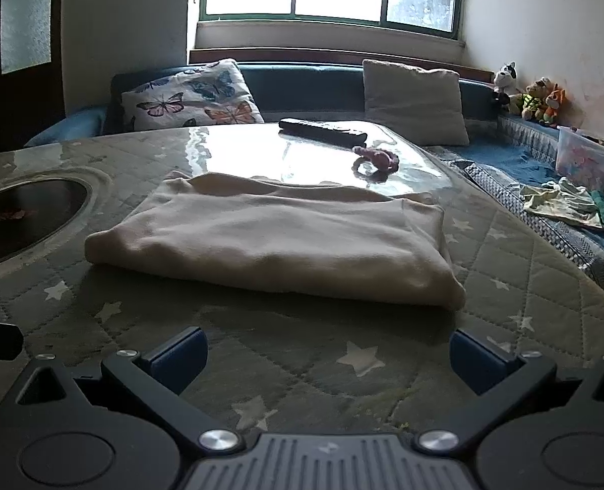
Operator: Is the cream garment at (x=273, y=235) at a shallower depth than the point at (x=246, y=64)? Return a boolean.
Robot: true
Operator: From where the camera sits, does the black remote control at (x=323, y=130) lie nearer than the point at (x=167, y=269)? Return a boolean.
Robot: false
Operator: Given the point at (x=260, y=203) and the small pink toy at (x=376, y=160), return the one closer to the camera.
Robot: the point at (x=260, y=203)
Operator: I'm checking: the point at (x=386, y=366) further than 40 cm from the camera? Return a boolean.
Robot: false
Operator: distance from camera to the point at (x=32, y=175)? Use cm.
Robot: 47.3 cm
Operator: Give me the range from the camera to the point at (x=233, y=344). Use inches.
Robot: 8.3 in
